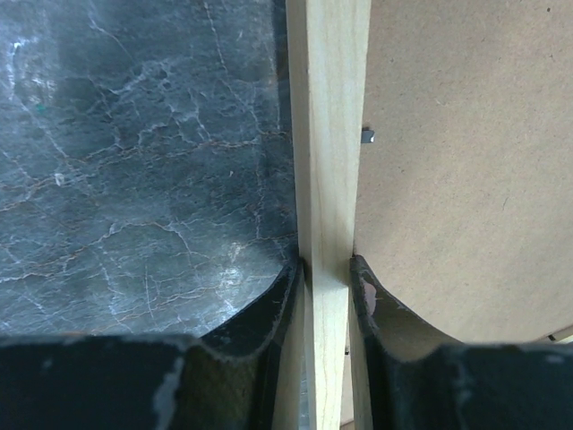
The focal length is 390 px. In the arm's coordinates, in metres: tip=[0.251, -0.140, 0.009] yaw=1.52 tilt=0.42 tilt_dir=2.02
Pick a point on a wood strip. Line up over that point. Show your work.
Wood strip: pixel (329, 22)
Spot straight below the gripper: (322, 257)
Gap right in the picture ≈ -0.001 m
Gap up in the picture ≈ 0.087 m
Picture right, in the arm's axes = (cos(yaw), sin(yaw)) = (cos(1.52), sin(1.52)) = (0.051, 0.999)
Picture up, in the arm's axes = (-sin(yaw), cos(yaw)) = (-0.999, 0.051)
Move = gap right × picture right + gap up × picture up = -0.001 × (0.051, 0.999) + 0.087 × (-0.999, 0.051) = (-0.087, 0.003) m
New position = tip + move = (0.251, -0.140) + (-0.087, 0.003) = (0.164, -0.137) m
Distance to move = √((-0.087)² + 0.003²) = 0.087 m
Lined up to begin with (within 0.02 m)? 0.087 ≥ 0.02, so no
